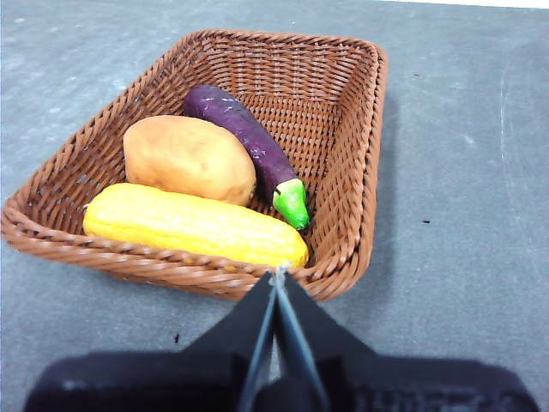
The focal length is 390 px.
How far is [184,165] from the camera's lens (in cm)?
22.8

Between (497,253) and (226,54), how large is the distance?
293 mm

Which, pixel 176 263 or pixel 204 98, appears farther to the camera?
pixel 204 98

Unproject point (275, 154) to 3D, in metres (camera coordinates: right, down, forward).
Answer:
(-0.004, -0.035, 0.265)

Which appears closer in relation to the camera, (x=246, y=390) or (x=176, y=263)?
(x=246, y=390)

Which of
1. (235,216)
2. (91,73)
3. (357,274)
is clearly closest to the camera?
(357,274)

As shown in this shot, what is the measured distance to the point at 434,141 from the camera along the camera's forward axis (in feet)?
1.159

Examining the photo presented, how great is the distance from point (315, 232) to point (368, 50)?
0.187 m

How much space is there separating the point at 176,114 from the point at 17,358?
0.215 meters

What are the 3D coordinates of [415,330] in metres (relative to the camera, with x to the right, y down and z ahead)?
(0.077, 0.072, 0.222)

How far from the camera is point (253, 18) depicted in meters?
0.584

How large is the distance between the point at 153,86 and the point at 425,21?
0.439 meters

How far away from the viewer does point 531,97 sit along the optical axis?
1.340 feet

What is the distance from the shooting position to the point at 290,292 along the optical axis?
11.0cm

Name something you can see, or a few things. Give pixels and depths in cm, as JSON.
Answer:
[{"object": "orange-brown potato", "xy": [190, 158], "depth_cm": 22.8}, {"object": "yellow corn cob", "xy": [193, 225], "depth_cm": 21.2}, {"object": "purple eggplant", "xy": [244, 138], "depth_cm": 27.1}, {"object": "wicker basket", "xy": [356, 154], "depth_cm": 23.3}, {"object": "grey table", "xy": [463, 215], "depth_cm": 28.6}]

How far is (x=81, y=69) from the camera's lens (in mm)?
459

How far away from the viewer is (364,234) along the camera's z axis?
0.188m

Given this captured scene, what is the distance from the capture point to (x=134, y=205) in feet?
0.715
